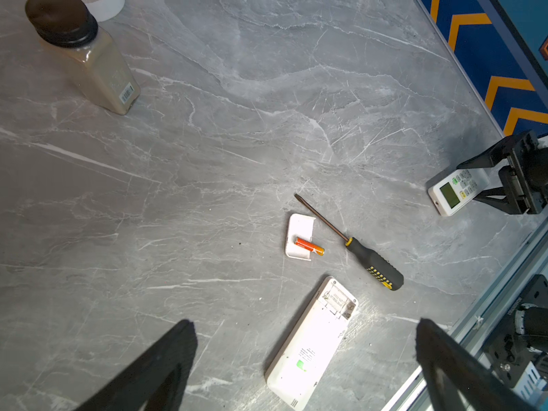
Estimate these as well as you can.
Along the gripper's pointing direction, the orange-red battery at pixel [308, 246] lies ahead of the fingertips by 191 millimeters.
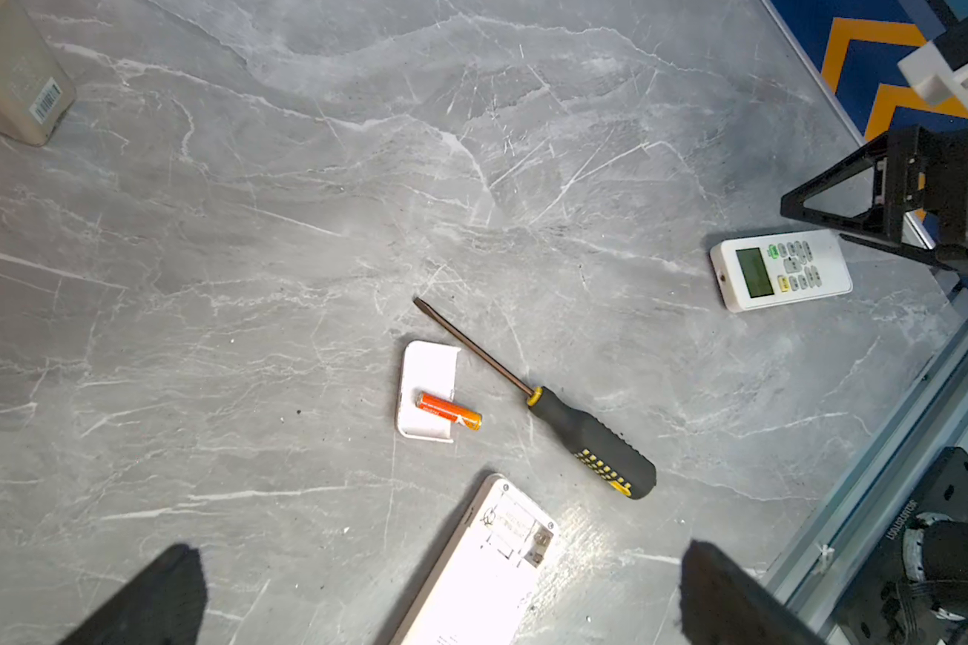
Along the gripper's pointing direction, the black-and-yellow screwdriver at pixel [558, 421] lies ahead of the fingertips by 191 millimeters.
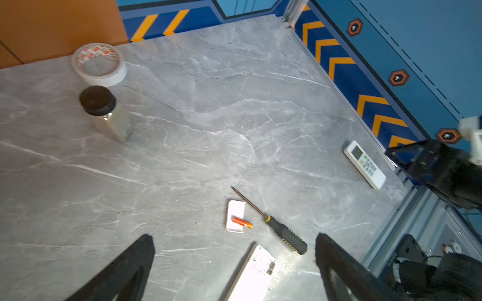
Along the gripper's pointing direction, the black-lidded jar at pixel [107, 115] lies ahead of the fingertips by 195 millimeters.
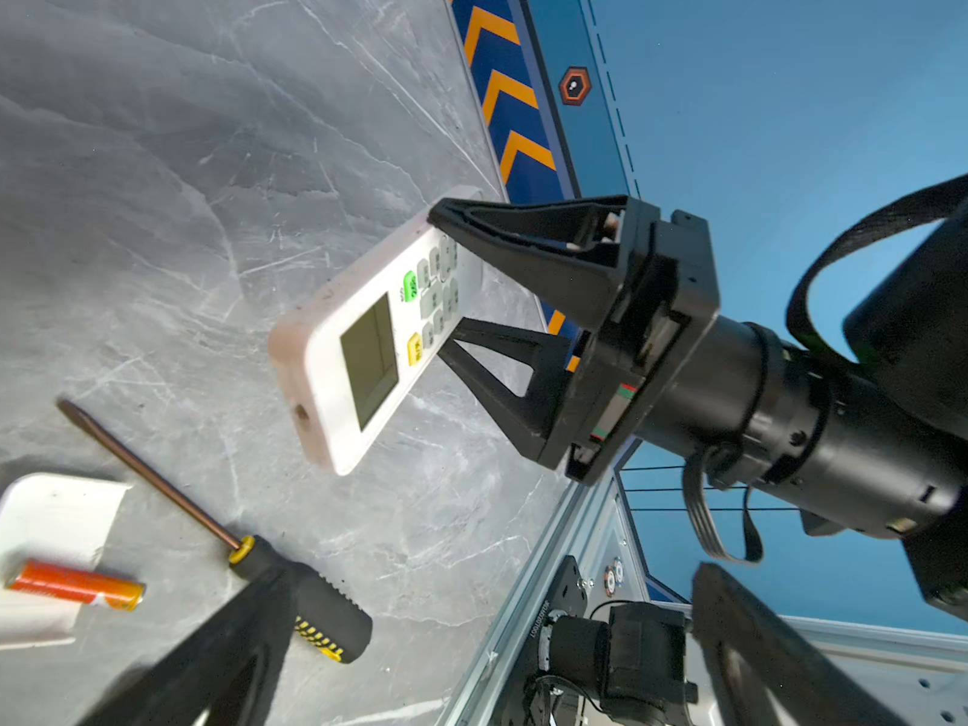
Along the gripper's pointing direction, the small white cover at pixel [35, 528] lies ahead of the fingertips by 54 millimeters.
